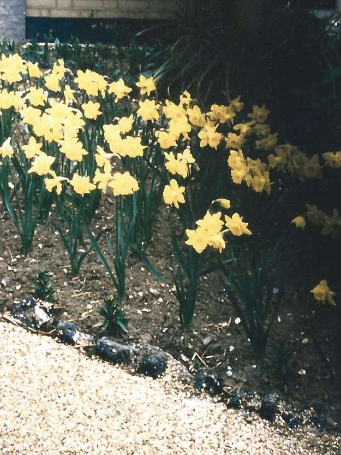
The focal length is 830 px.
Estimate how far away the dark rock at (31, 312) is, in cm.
312.3
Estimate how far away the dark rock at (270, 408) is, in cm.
262.5
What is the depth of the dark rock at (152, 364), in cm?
280.5
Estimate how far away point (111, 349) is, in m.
2.88
